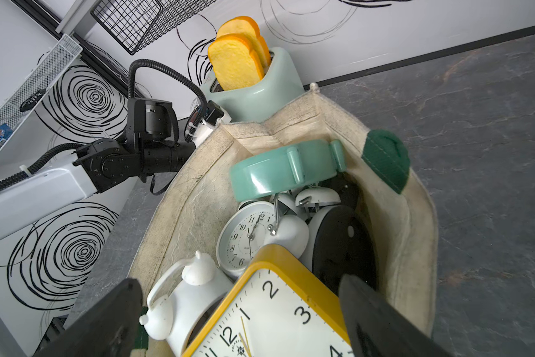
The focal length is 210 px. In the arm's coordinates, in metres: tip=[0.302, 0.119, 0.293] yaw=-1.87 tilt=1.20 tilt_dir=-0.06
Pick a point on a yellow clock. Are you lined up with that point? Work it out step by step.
Yellow clock: pixel (282, 308)
Spot straight below the gripper: (301, 310)
Gap right in the image ≈ -0.013 m
Gap up in the image ≈ 0.002 m
Image right, in the arm's axes = (cos(yaw), sin(yaw)) = (cos(-1.87), sin(-1.87)) = (-0.295, -0.956)
Image up, in the arm's axes = (-sin(yaw), cos(yaw)) = (0.956, -0.295)
Move = gap right × image right + gap up × image up = -0.013 × (-0.295, -0.956) + 0.002 × (0.956, -0.295) = (0.006, 0.012) m
Goal = tip + move = (0.302, 0.119) + (0.006, 0.012) = (0.308, 0.131) m
Distance to move = √(0.006² + 0.012²) = 0.013 m
Lined up (within 0.02 m)? 0.013 < 0.02, so yes
